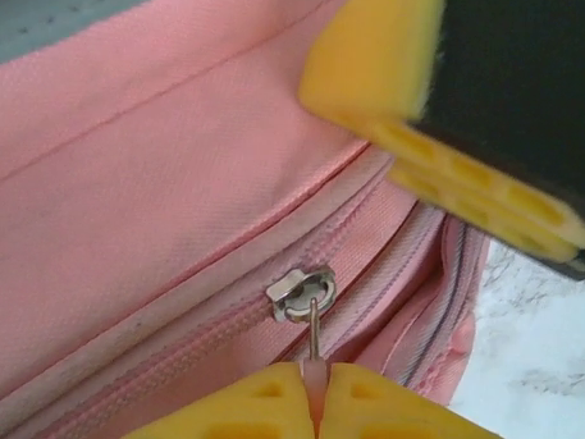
range to the spot at column 327, row 79 (centimetres) ... 9.9
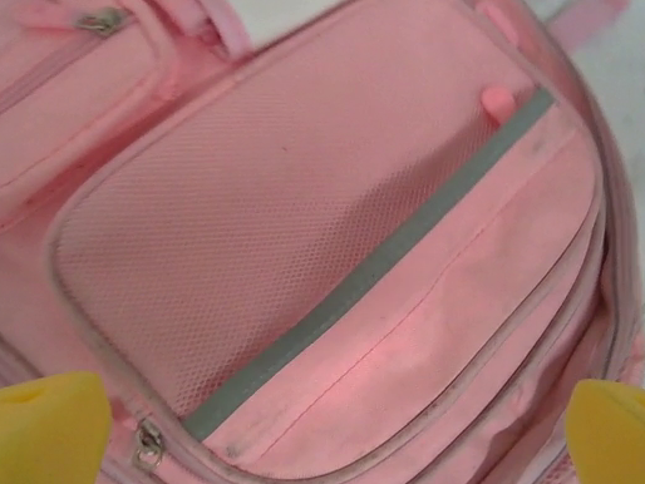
range to the spot at column 369, row 157 (centimetres) ... 19.8
